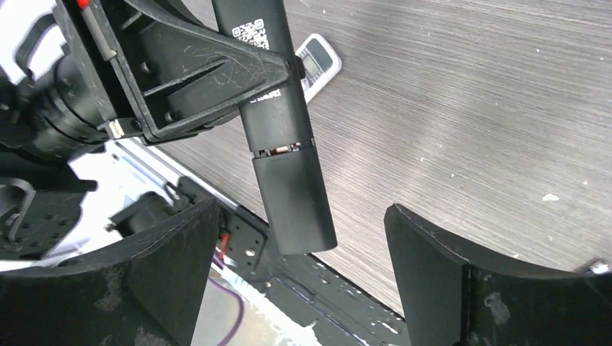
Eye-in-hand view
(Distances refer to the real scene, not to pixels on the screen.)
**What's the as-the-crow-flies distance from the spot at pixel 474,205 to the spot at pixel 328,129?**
0.182 meters

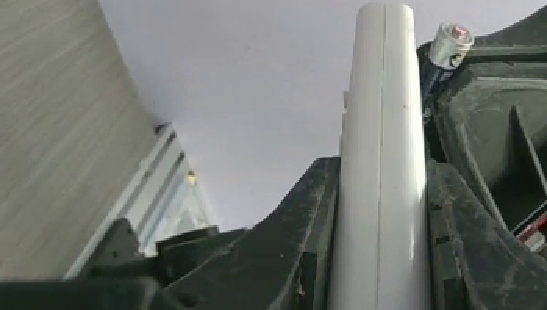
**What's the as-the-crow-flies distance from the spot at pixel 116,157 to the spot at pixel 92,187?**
0.066 meters

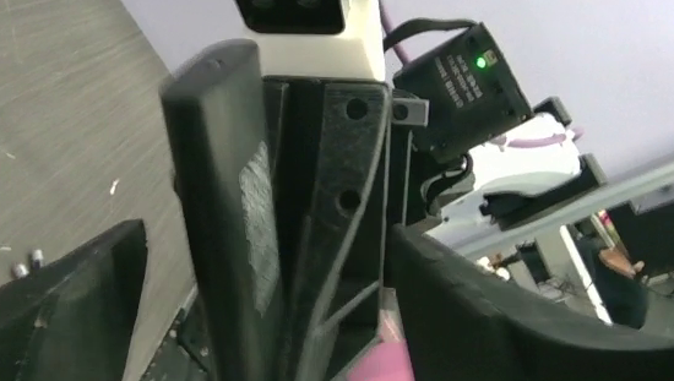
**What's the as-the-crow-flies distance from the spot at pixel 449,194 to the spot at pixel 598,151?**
0.603 meters

